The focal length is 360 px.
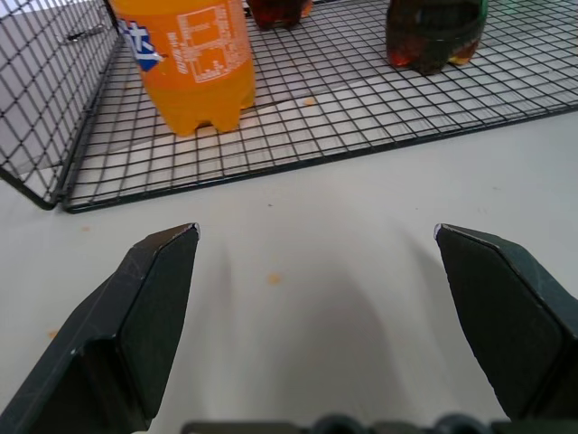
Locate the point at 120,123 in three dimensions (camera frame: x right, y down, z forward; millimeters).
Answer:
(-110, -62, 232)

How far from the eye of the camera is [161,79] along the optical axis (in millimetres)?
180

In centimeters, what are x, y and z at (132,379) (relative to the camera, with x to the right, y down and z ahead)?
(-2.8, 2.9, 6.3)

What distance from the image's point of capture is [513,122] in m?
0.191

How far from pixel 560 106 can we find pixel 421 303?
16.1 centimetres

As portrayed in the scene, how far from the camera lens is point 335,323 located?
0.391ft

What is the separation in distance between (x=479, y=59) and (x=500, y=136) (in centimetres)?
10.1

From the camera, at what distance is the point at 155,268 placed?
0.074 m

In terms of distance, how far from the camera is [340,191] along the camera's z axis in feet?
0.544

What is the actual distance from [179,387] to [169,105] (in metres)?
0.146

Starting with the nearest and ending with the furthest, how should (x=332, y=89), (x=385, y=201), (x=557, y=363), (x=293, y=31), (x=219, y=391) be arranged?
1. (x=557, y=363)
2. (x=219, y=391)
3. (x=385, y=201)
4. (x=332, y=89)
5. (x=293, y=31)

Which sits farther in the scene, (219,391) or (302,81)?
(302,81)

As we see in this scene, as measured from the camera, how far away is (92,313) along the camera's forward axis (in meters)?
0.063

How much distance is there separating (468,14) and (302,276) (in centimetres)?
19.2

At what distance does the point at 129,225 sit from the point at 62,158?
0.086 metres

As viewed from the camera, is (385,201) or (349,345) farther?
(385,201)

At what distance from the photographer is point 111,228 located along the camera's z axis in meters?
0.162

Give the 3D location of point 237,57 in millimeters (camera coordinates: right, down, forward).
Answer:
(-27, -84, 185)

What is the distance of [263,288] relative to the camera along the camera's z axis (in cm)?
13.1

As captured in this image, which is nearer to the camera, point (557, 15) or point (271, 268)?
point (271, 268)

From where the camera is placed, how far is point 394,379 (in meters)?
0.105

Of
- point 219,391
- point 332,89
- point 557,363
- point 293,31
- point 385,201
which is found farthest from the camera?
point 293,31

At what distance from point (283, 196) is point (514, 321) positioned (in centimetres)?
11.3
